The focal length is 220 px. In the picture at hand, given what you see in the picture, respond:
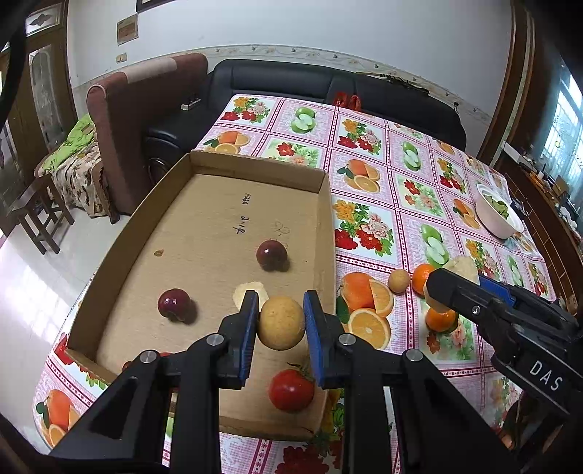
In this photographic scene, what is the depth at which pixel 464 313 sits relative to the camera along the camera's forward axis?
0.084m

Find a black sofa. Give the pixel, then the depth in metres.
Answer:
(328, 84), 1.133 metres

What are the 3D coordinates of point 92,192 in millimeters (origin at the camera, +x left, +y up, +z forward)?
(1280, 318, 1110)

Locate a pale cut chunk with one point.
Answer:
[257, 287]

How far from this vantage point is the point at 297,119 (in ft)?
1.376

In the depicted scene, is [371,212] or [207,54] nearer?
[371,212]

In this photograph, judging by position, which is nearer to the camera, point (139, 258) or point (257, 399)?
point (257, 399)

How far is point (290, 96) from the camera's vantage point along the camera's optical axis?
1219 mm

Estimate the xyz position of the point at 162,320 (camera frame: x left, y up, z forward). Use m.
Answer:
(0.107, -0.074, 0.175)

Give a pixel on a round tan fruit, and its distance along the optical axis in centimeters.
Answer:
(281, 323), 10.5 centimeters

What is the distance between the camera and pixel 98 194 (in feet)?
3.571

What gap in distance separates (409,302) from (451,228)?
197mm

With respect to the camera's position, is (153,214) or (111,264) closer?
(111,264)

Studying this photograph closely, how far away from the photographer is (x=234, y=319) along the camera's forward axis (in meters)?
0.096

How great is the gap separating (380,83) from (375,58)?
0.238m

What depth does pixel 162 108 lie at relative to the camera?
1076mm

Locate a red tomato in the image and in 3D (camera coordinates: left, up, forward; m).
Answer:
(290, 389), at (-0.007, -0.103, 0.130)

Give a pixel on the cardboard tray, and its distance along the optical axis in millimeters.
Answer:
[219, 160], 302 millimeters

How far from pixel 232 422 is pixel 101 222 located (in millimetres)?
1697

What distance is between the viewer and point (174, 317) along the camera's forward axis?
173 millimetres

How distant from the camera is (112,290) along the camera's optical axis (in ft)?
0.569

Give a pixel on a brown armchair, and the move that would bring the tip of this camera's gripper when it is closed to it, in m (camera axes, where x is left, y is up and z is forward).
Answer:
(139, 106), offset (0.774, 0.764, 0.760)

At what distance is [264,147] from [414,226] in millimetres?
287
